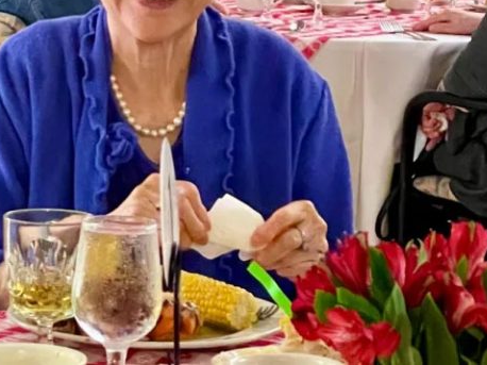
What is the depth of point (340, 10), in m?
4.113
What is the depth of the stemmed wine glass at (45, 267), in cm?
144.1
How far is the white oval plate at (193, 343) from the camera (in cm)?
152.5
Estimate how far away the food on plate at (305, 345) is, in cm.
142.8
